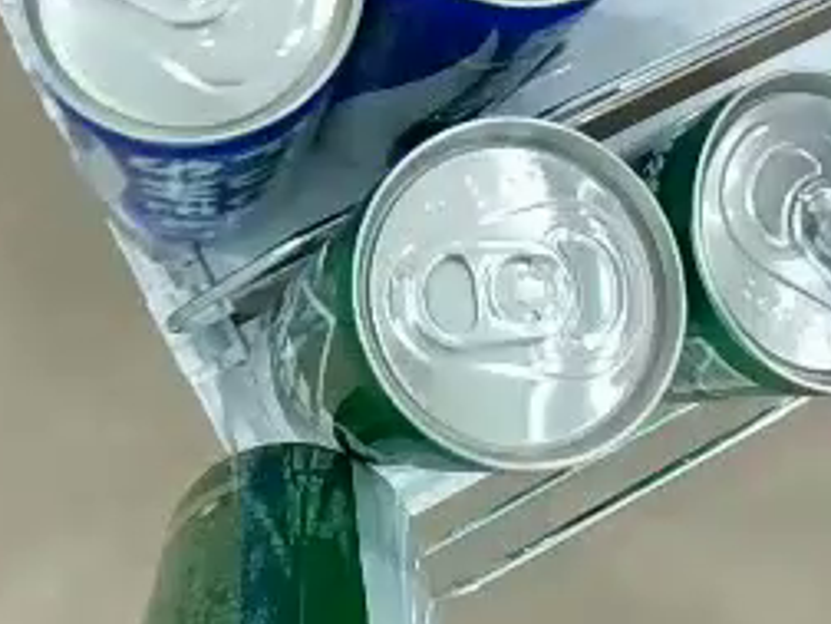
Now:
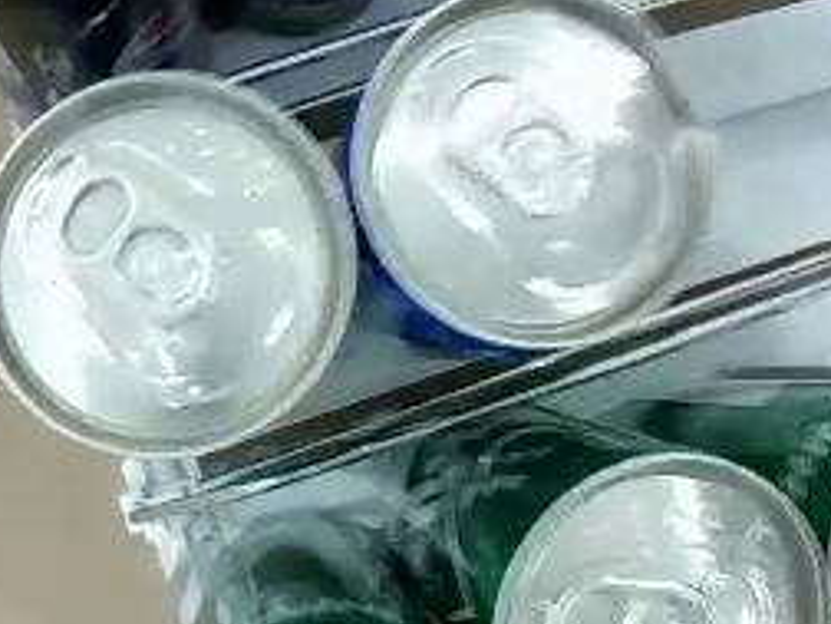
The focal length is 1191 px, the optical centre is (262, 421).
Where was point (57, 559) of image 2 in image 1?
[98, 411]
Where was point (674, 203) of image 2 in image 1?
out of view
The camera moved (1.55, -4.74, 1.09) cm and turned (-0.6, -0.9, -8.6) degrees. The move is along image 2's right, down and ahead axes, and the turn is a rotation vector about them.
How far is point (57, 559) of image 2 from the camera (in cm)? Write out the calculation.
In image 1: (98, 411)
Lens distortion: small
Without the rotation = (98, 411) rotated by (0.6, 0.9, 8.6) degrees = (121, 376)
Disparity in y = 376 - 559 = -183 px
Pixels from centre = 376 - 421 = -45 px
Depth = (focal length * move down - pixels from centre * move ahead) / disparity = (1191 * (-4.74) - (-45) * 1.09) / (-183) = (-5645.34 - (-49.05)) / (-183) = -5596.29 / (-183) = 30.6 cm
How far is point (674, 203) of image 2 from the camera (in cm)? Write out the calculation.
In image 1: out of view, so can't triangulate
Estimated depth ≈ 15.8 cm
